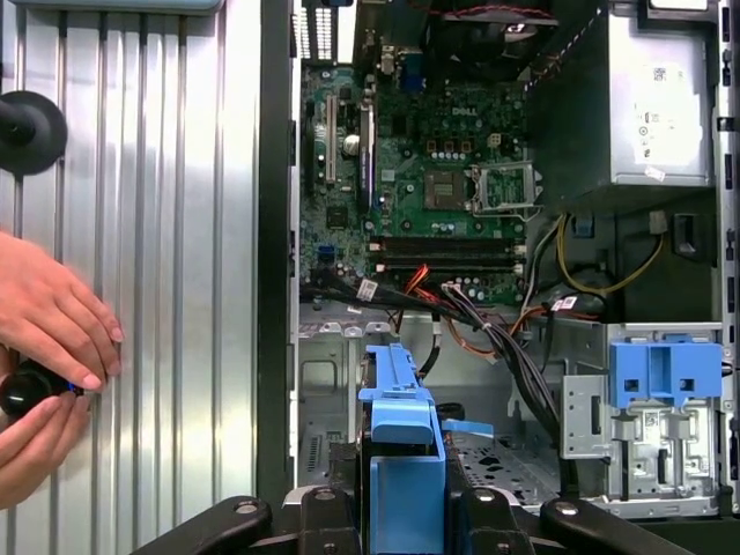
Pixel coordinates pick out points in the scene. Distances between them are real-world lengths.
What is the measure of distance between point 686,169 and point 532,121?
16.3 cm

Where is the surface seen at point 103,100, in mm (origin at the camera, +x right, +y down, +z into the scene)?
(-272, -188, 467)

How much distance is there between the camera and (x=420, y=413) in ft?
0.422

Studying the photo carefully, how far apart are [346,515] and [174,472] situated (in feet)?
1.427

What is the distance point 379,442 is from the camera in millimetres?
130

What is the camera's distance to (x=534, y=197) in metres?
0.455

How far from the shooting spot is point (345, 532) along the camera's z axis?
9.3cm

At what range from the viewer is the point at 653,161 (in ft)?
1.147

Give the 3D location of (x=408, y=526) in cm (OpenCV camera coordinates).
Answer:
(1.1, 6.6, 12.3)

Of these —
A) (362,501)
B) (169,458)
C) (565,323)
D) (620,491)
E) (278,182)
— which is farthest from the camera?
(169,458)

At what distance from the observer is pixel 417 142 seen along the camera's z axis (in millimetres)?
473

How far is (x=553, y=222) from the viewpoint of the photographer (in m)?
0.491

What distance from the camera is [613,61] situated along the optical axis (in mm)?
349

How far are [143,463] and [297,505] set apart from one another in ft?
1.404

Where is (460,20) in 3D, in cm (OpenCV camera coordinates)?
(7.3, -20.5, 35.5)

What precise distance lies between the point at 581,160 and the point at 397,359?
11.63 inches

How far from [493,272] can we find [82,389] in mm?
419

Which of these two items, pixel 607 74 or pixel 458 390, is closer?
pixel 607 74

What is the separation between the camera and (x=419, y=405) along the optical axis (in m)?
0.133

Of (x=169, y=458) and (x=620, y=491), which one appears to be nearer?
(x=620, y=491)

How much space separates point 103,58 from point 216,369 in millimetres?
342

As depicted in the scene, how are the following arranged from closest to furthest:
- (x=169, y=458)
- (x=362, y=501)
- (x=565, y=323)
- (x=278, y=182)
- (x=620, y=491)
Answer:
1. (x=362, y=501)
2. (x=278, y=182)
3. (x=620, y=491)
4. (x=565, y=323)
5. (x=169, y=458)
